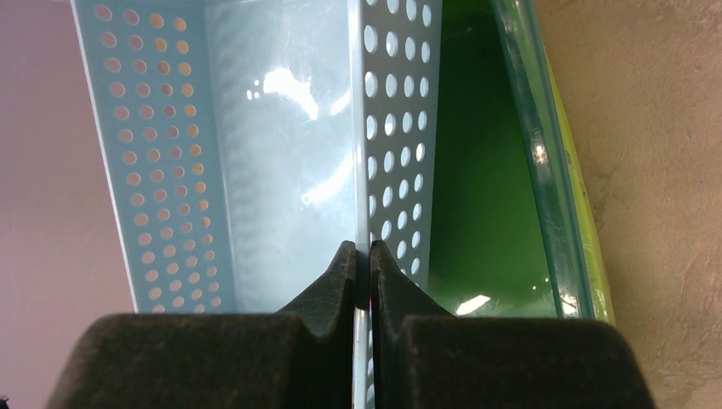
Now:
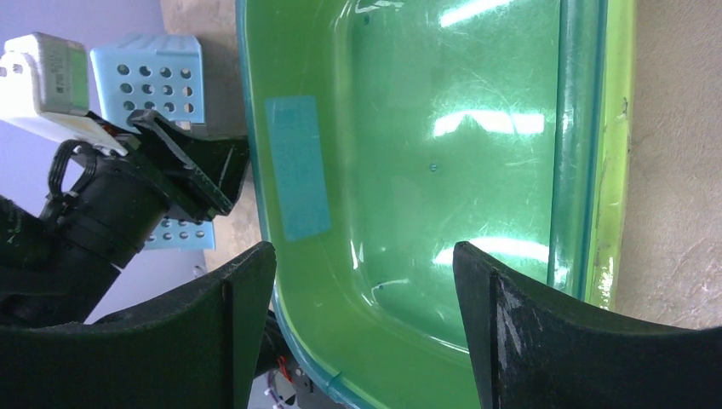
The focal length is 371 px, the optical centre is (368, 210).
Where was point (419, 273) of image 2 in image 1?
hidden
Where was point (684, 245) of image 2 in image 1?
[681, 263]
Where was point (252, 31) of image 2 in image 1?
hidden
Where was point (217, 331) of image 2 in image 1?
on the gripper
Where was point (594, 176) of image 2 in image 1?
[563, 220]
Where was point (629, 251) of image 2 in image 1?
[633, 277]
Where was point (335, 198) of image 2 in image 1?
hidden
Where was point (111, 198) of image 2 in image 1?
moved
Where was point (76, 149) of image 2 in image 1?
moved
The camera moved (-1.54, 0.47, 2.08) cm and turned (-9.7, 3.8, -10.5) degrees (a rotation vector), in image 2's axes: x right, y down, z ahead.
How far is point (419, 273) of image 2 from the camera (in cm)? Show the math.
Match in image 1: hidden, so can't triangulate
Depth by eye ≈ 33.4 cm
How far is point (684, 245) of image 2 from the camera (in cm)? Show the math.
Match in image 1: (681, 263)
Lens distortion: small
With the camera's turn undone = (681, 263) rotated by (9.7, -3.8, 10.5) degrees = (627, 249)
Parallax in x = 627 - 684 = -57 px
Pixels from centre = 627 - 368 = 259 px
Depth = (focal length · move right - pixels from centre · move ahead) / parallax = (371 · (-1.54) - 259 · 2.08) / (-57) = (-571.34 - 538.72) / (-57) = -1110.06 / (-57) = 19.5 cm
